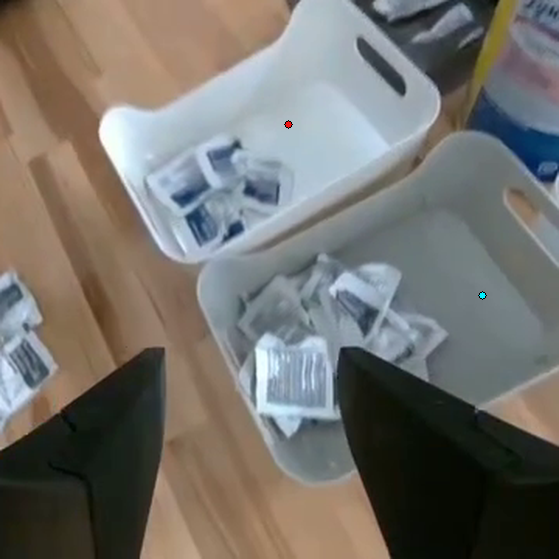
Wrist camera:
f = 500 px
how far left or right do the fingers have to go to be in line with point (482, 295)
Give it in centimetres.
16.8 right
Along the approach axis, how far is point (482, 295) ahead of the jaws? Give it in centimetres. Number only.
21.0
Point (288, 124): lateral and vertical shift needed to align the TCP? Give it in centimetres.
5.2 right and 3.0 up
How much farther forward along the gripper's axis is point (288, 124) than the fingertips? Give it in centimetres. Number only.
32.8
